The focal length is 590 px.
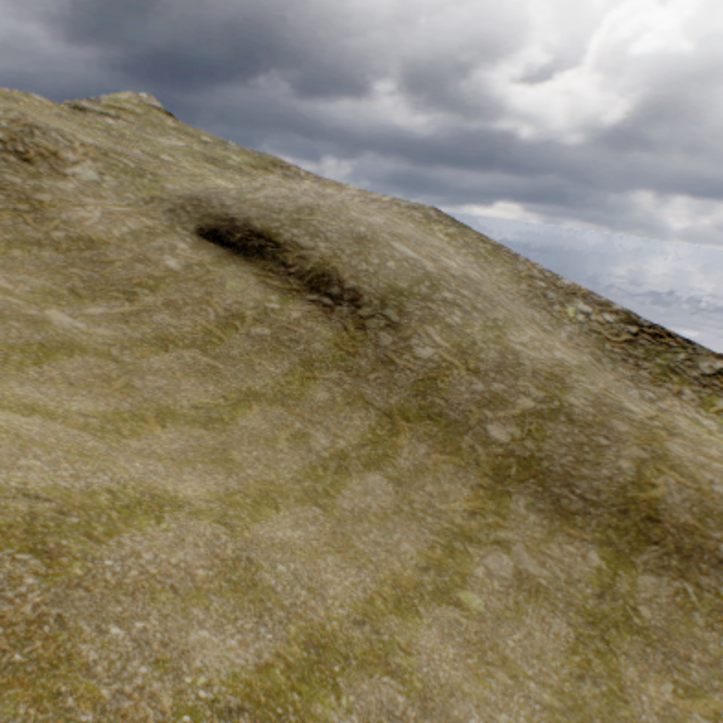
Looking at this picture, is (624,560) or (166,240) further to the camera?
(166,240)

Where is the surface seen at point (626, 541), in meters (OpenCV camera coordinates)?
(6.25, 4.32, 14.72)

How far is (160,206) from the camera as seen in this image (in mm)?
24974

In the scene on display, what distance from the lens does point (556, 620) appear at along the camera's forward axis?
11864mm

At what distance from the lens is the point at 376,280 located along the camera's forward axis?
22.6m

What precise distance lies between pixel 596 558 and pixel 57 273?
16524mm

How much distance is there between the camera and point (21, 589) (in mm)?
5250

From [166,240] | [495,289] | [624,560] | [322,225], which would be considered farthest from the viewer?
[495,289]

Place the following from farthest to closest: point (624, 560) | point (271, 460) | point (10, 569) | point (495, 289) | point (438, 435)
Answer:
point (495, 289) → point (438, 435) → point (624, 560) → point (271, 460) → point (10, 569)

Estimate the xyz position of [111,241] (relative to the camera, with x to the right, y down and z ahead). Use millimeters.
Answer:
(-8957, -4261, 20241)

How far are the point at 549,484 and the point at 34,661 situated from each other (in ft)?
43.9

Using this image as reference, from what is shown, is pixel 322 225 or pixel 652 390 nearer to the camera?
pixel 322 225

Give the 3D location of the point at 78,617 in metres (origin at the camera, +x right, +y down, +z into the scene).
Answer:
(-2.74, 2.47, 5.39)

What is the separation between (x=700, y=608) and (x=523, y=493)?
167 inches

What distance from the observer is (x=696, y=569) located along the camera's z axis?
1445cm

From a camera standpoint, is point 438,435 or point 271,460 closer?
point 271,460

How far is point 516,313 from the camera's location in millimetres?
28386

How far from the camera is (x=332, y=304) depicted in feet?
68.0

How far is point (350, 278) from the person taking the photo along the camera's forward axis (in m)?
21.9

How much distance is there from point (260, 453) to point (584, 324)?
29.5m

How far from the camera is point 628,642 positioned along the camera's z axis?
39.7 ft

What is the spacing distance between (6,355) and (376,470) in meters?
8.63

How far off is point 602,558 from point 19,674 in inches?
504
